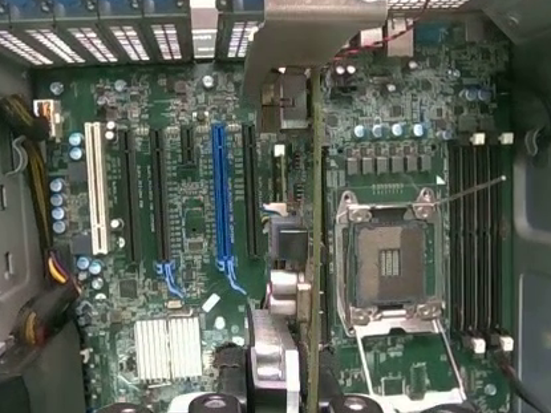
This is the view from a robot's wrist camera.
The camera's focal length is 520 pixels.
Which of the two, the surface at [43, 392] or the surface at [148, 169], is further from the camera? surface at [148, 169]
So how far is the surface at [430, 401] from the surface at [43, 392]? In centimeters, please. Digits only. 22.8
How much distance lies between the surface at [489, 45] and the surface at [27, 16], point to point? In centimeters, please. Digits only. 29.9
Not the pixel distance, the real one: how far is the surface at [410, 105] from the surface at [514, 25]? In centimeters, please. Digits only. 8.2
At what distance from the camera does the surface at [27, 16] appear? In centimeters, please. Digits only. 23.0
